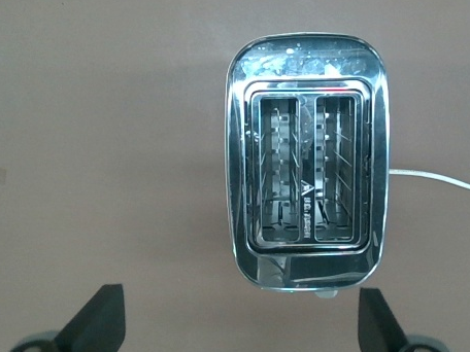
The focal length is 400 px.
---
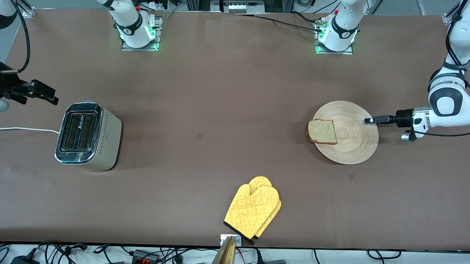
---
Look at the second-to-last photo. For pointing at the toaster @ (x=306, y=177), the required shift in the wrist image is up.
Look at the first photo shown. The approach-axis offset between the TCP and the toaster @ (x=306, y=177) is 0.22m.
